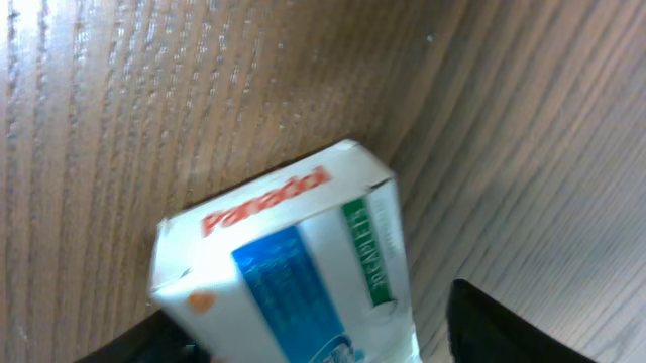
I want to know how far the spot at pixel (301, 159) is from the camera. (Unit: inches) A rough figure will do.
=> 4
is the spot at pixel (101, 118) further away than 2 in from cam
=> Yes.
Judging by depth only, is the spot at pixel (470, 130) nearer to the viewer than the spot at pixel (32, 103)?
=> No.
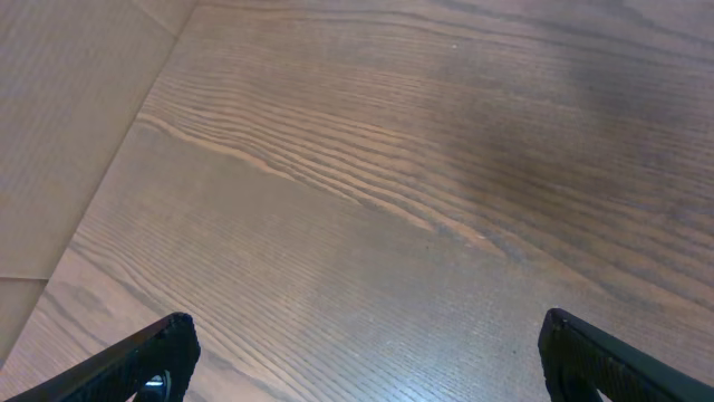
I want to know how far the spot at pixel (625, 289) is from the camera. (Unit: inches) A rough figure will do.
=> 10
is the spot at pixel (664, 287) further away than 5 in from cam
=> Yes.
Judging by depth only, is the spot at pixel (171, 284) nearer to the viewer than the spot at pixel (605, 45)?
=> No.
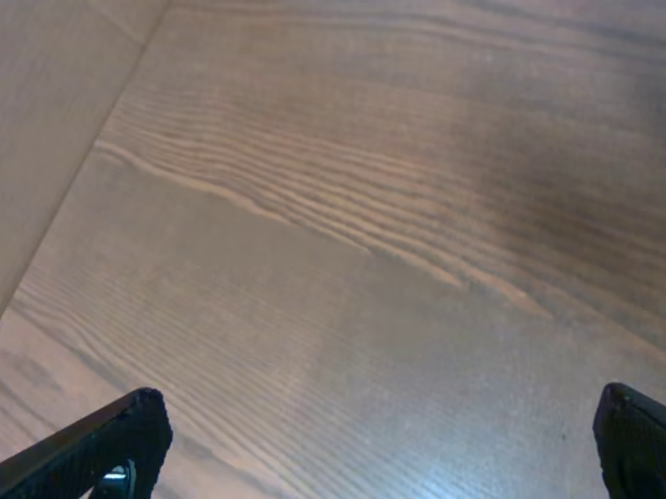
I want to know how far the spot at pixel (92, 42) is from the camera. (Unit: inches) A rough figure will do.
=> 20
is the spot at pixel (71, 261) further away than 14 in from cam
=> Yes.
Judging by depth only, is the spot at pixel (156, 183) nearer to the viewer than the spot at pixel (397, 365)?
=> No.
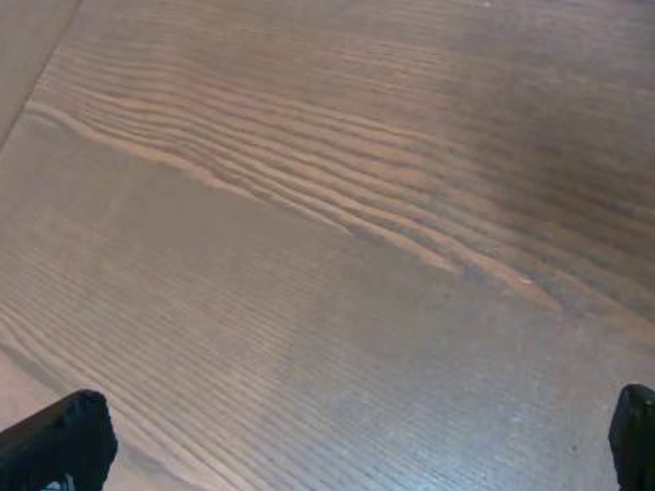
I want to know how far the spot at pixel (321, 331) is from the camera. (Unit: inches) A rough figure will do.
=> 13
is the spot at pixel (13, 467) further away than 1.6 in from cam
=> Yes.
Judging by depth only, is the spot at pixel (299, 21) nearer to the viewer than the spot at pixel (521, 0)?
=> No.
